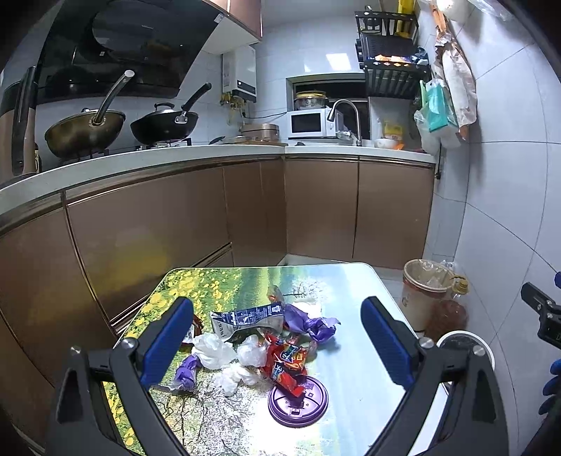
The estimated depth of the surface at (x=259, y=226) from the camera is 1084 millimeters.
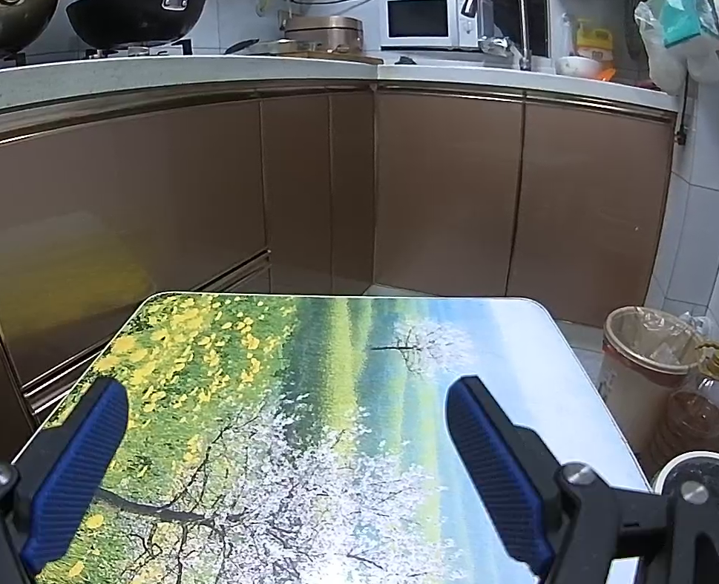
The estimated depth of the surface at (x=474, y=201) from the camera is 1298 millimeters.
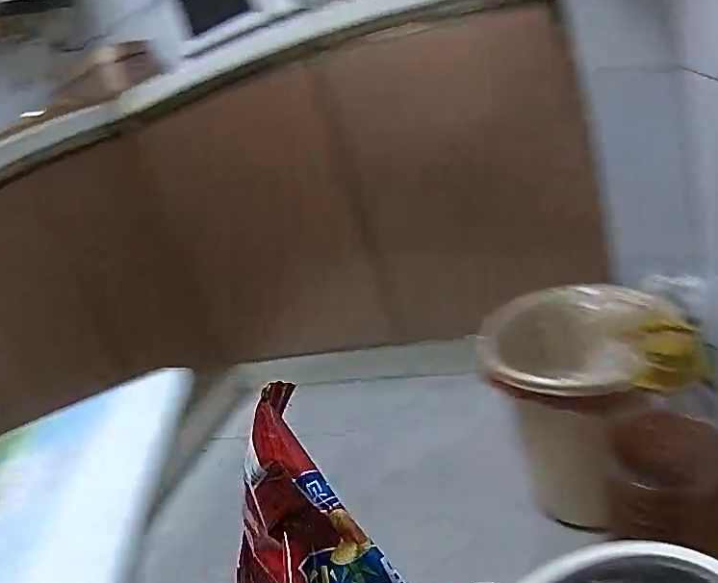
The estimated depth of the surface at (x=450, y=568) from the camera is 775 millimeters.
